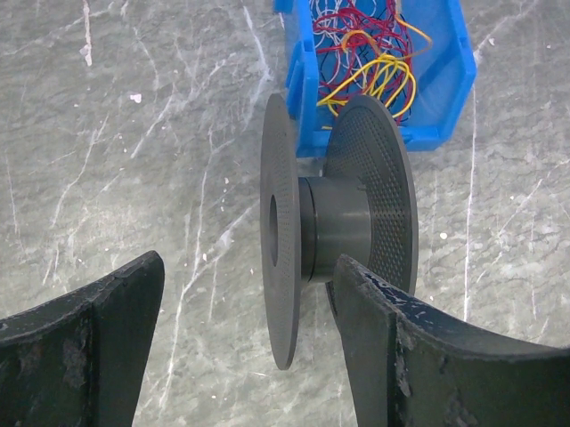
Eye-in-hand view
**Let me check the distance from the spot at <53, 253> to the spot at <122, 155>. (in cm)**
11.9 cm

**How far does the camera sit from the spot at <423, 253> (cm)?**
41.4 cm

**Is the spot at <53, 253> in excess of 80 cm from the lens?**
No

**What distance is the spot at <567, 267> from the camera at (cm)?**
43.4 cm

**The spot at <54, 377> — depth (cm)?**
6.9 cm

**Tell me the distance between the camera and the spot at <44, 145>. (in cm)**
38.2 cm

